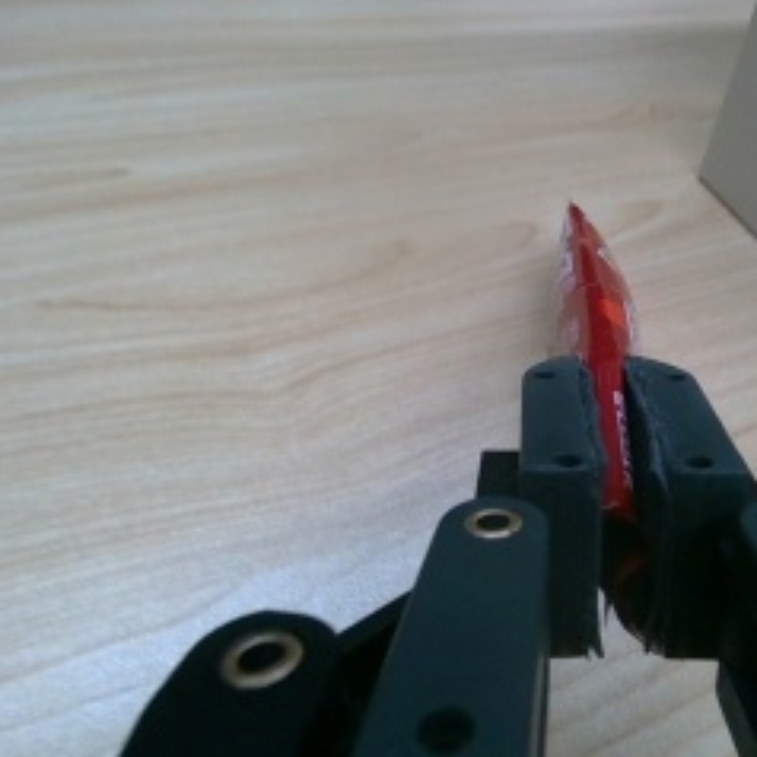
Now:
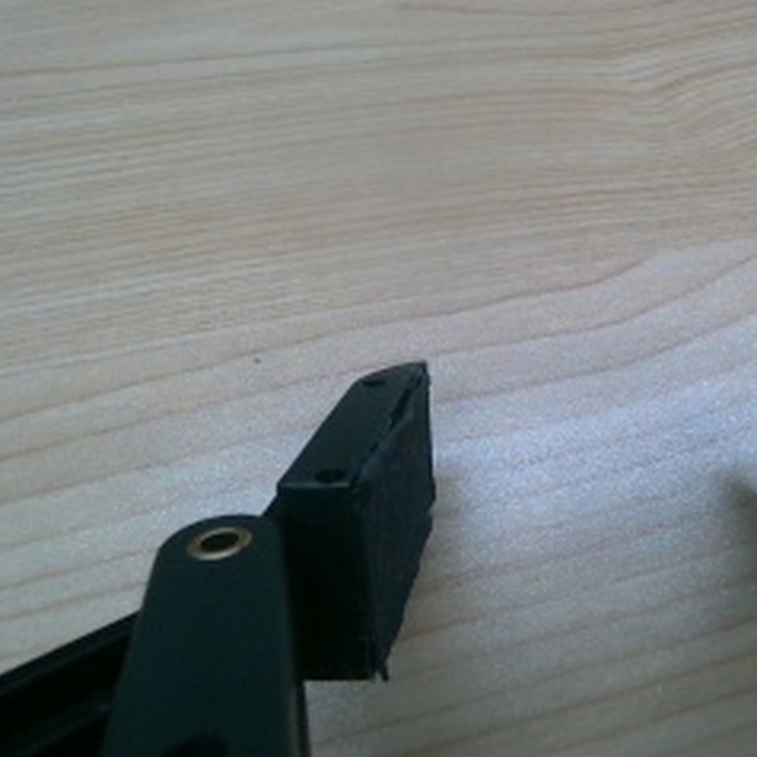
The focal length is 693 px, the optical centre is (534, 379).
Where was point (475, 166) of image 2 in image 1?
[81, 491]
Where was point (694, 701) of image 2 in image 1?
out of view
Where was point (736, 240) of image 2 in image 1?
[336, 551]
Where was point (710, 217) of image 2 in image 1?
[315, 528]
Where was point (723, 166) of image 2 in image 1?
[337, 469]
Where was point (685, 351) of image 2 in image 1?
hidden
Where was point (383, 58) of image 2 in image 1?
[5, 367]
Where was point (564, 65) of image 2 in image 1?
[199, 365]
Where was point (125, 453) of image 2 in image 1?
out of view
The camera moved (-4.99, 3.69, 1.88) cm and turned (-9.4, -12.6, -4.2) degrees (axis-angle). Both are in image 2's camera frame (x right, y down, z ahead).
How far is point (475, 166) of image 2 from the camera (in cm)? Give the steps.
Match in image 1: (81, 491)
Lens distortion: small
Corrected for the turn = (81, 491) rotated by (9.4, 12.6, 4.2) degrees = (275, 346)
Shift in x = 275 - 475 = -200 px
Pixels from centre = 275 - 534 = -259 px
Depth = (focal length * move right - pixels from centre * move ahead) / shift = (693 * (-4.99) - (-259) * 1.88) / (-200) = (-3458.07 - (-486.92)) / (-200) = -2971.15 / (-200) = 14.9 cm
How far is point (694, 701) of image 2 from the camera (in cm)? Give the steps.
Match in image 1: out of view, so can't triangulate
Estimated depth ~ 9.5 cm
